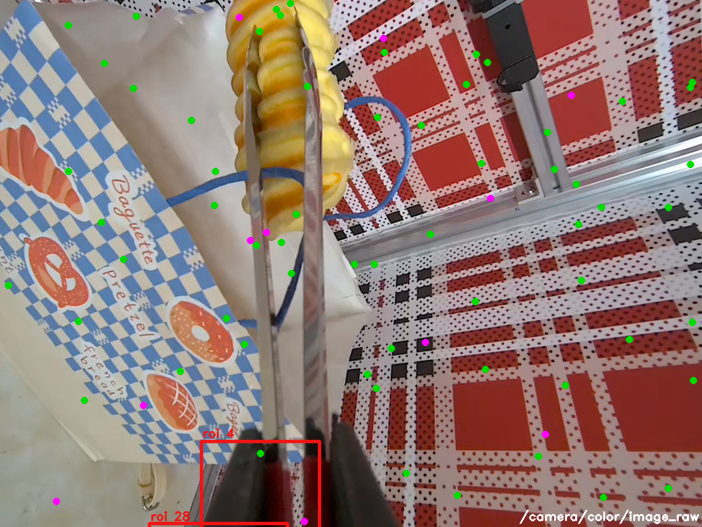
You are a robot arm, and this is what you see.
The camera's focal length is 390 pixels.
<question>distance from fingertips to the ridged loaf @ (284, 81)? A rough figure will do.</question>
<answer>12 cm.</answer>
